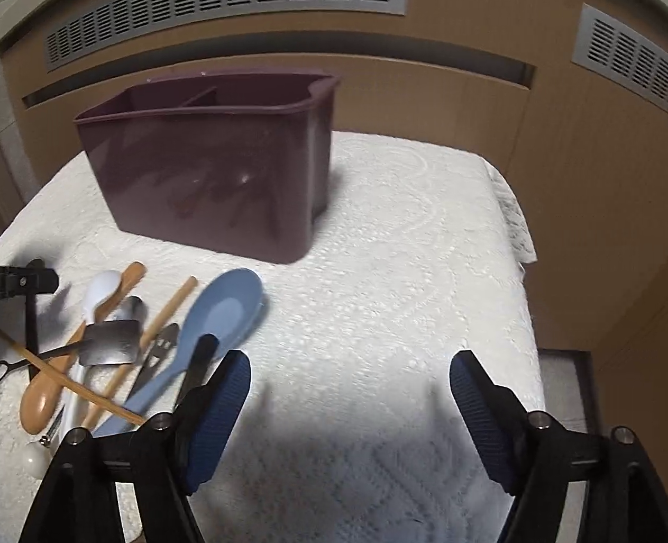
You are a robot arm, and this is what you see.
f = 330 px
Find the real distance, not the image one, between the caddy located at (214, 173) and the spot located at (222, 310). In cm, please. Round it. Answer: 7 cm or so.
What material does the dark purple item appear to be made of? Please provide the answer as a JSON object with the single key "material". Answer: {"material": "plastic"}
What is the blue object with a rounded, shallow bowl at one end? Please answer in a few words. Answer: A large blue spoon
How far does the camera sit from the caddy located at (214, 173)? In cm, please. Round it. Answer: 15 cm.
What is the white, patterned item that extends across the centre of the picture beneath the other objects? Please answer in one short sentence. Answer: It is a white tablecloth with a lace-like pattern.
